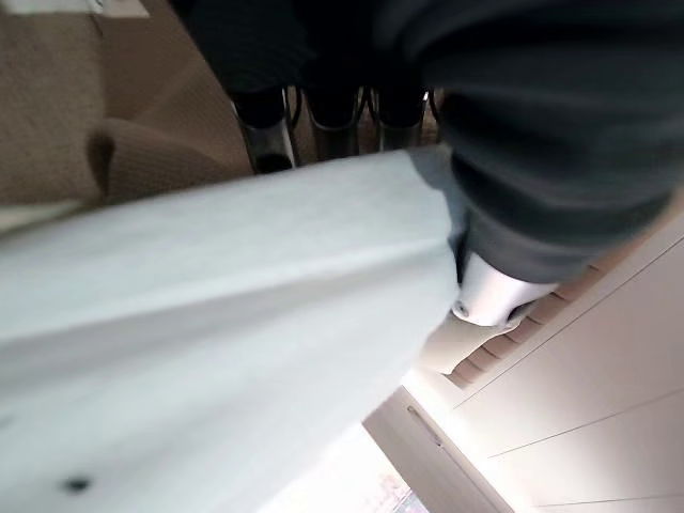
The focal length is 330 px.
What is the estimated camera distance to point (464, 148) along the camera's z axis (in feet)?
0.23

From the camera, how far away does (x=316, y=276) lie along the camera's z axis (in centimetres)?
9.1

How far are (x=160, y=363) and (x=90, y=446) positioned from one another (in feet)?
0.07

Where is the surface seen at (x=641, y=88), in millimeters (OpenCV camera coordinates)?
(40, -25, 45)

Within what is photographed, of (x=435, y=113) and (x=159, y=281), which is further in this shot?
(x=435, y=113)

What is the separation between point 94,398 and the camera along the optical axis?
0.244 feet

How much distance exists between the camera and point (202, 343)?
82mm

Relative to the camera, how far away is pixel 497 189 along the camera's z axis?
0.07 m

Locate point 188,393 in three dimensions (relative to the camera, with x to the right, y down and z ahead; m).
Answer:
(-0.039, 0.029, 0.082)

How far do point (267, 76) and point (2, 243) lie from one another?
0.07 meters

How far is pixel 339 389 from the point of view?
0.10 meters

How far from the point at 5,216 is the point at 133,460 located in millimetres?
71

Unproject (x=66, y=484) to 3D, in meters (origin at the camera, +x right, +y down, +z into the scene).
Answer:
(-0.062, 0.045, 0.072)

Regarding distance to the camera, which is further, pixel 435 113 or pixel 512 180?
pixel 435 113

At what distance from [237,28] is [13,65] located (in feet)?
0.39

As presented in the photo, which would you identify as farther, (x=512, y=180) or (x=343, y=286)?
(x=343, y=286)

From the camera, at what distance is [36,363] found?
0.07m

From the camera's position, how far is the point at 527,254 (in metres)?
0.08

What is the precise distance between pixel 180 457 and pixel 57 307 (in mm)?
44

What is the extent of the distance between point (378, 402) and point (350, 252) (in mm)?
57

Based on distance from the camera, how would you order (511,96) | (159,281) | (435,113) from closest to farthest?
(511,96) < (159,281) < (435,113)

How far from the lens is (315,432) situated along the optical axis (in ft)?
0.33

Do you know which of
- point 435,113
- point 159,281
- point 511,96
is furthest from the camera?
point 435,113
